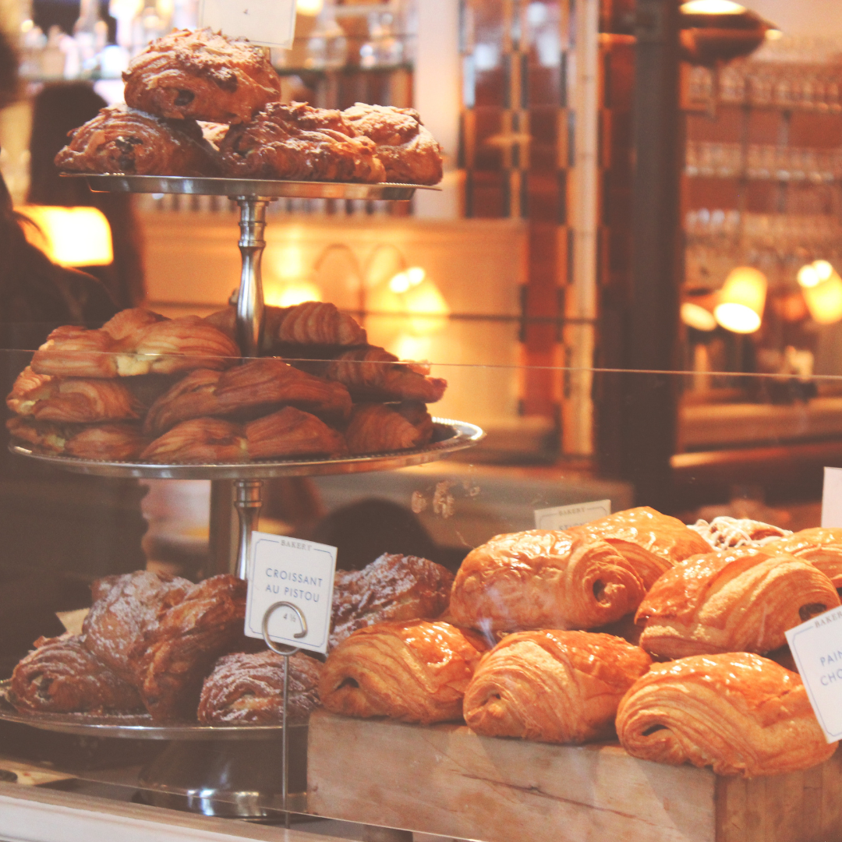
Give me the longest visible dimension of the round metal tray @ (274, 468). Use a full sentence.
The length of the round metal tray @ (274, 468) is about 33.1 cm.
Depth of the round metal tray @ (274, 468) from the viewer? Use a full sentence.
From where the picture was taken, the round metal tray @ (274, 468) is about 116.6 cm away.
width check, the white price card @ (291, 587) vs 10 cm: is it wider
No
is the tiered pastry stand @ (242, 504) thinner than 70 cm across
Yes
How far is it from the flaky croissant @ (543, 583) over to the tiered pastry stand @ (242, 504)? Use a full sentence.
distance from the flaky croissant @ (543, 583) to the tiered pastry stand @ (242, 504) is roughly 28.3 cm
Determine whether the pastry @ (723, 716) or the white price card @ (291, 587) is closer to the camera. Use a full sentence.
When the pastry @ (723, 716) and the white price card @ (291, 587) are compared by distance to the camera, the closer is the pastry.
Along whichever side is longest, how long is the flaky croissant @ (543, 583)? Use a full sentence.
A ruler laid along the flaky croissant @ (543, 583) would read about 12.0 cm.
